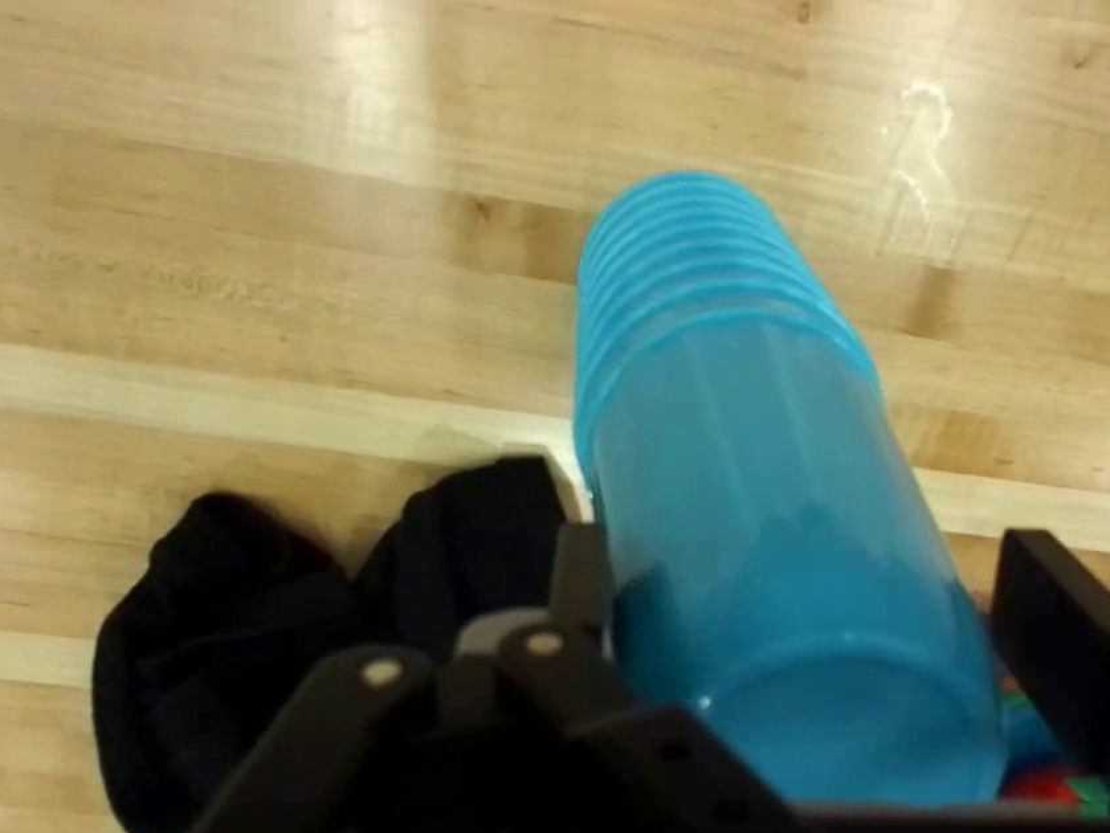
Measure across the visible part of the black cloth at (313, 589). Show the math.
True span ~ 16.6 cm
Endpoints: (96, 738), (506, 458)
Span in pixels = sqrt((506 - 96)**2 + (738 - 458)**2) = 496 px
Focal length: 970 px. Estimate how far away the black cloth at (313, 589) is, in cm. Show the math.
Distance from the camera = focal length * true span / span in pixels = 970 * 16.6 / 496 = 32.5 cm
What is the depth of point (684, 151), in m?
0.32
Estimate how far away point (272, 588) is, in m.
0.35
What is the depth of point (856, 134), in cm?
31.9
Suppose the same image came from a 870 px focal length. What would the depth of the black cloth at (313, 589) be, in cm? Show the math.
Distance from the camera = focal length * true span / span in pixels = 870 * 16.6 / 496 = 29.1 cm
